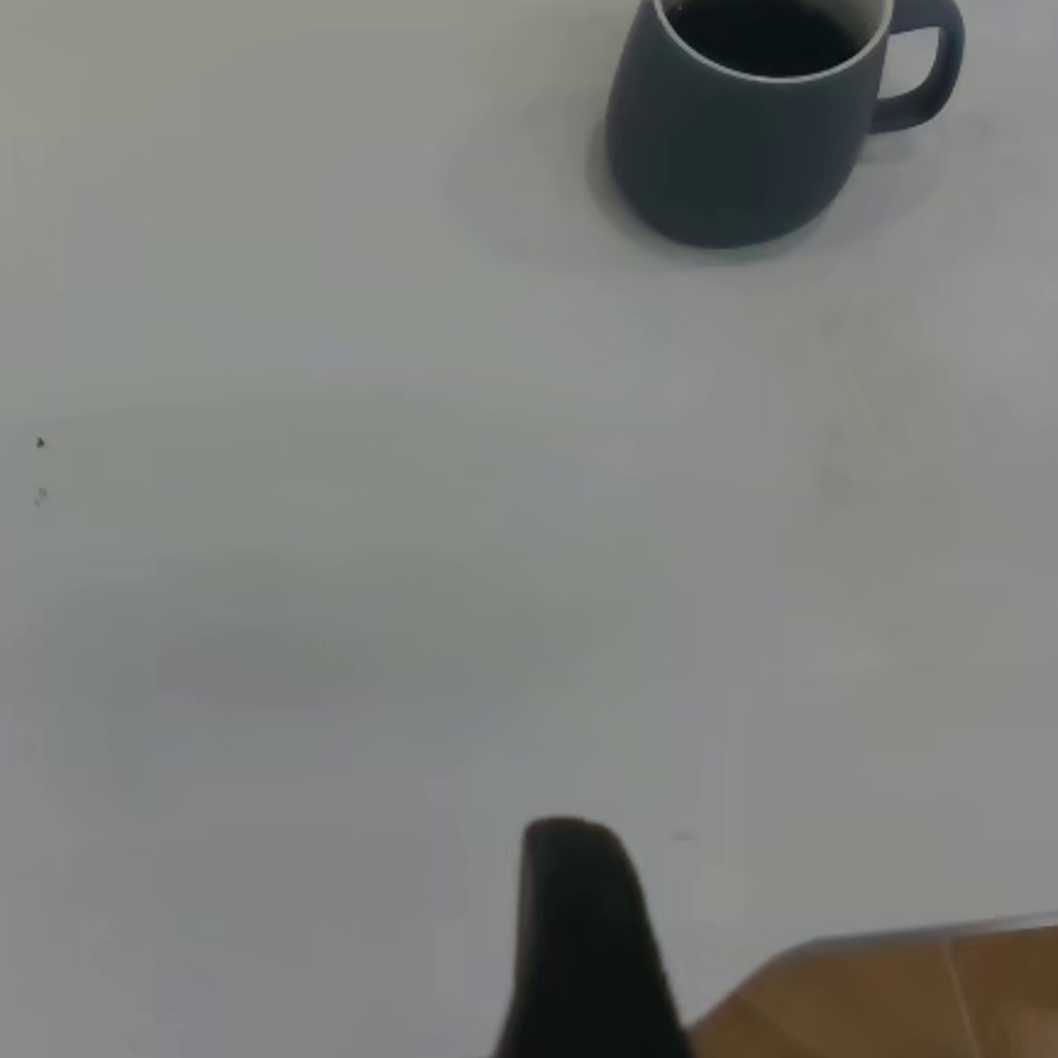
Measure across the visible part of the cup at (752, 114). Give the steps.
Real size ≈ 13.1 cm
Opposite edges: (607, 114), (937, 114)
Size in pixels = 937 - 607 = 330 px
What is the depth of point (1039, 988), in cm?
134.6
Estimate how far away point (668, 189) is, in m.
0.561
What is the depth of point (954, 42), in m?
0.565
